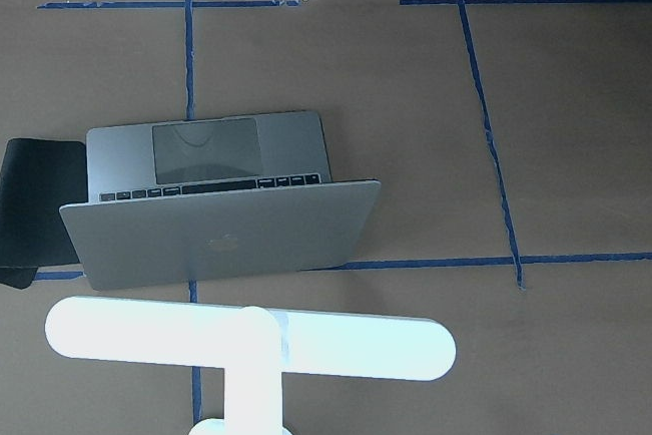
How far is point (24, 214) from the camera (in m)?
0.84
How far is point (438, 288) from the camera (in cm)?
84.1
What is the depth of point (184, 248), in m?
0.73
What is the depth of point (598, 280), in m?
0.85
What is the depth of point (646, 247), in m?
0.88
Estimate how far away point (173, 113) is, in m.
0.92
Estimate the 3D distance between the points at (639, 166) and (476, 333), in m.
0.34
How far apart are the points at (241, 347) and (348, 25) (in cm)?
65.5
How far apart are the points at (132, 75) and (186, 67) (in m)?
0.07
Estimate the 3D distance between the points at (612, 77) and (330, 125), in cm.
41.4
